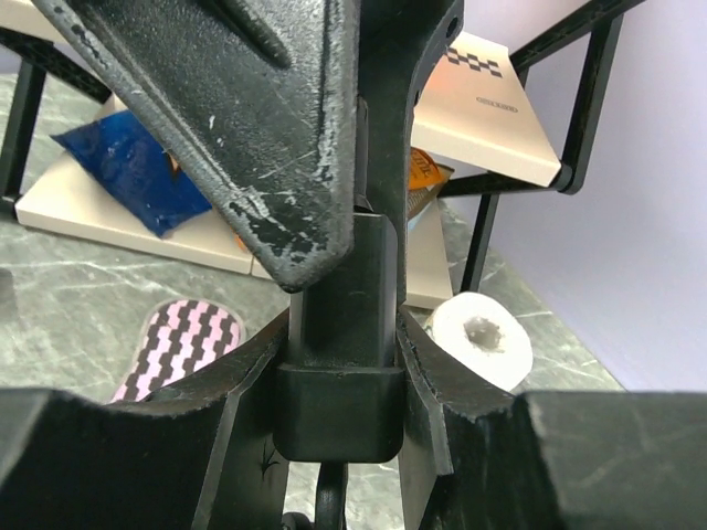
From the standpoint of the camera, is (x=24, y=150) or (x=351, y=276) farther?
(x=24, y=150)

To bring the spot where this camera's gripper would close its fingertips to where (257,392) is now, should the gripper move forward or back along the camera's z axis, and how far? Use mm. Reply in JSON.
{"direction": "back", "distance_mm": 62}

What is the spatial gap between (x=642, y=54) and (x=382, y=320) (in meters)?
0.52

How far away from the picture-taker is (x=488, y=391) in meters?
0.08

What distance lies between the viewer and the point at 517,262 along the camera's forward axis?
2.071ft

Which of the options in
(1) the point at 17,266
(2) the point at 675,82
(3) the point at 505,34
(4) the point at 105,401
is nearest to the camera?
(4) the point at 105,401

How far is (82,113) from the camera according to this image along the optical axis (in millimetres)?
560

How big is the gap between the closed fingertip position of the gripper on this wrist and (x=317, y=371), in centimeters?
7.0

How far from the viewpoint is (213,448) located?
2.47 inches

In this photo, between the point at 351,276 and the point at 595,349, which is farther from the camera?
the point at 595,349

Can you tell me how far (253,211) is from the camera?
0.228ft

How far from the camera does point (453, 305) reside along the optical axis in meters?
0.41

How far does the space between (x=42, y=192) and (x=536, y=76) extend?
0.56 m

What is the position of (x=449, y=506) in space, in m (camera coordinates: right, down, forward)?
(0.013, 0.035, 0.063)

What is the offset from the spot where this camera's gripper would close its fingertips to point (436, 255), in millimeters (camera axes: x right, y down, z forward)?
(99, -27, 396)

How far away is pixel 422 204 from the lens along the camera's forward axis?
57.0 centimetres

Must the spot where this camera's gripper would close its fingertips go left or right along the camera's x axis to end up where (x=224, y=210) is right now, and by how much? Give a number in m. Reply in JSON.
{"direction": "left", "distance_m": 0.017}

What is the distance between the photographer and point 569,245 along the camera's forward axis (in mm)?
565

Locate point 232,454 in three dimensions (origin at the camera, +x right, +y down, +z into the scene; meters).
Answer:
(-0.021, 0.032, 0.071)

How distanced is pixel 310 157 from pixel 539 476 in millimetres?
54

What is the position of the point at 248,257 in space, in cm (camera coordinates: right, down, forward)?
(-12.1, -0.5, 46.1)

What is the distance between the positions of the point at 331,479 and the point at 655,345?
55.8 cm

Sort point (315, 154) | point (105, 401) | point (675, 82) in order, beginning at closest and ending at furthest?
1. point (315, 154)
2. point (105, 401)
3. point (675, 82)

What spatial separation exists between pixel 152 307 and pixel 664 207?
1.789 feet

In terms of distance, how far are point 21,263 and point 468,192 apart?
491 mm

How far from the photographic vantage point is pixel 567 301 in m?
0.59

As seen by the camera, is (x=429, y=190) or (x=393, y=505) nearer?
(x=393, y=505)
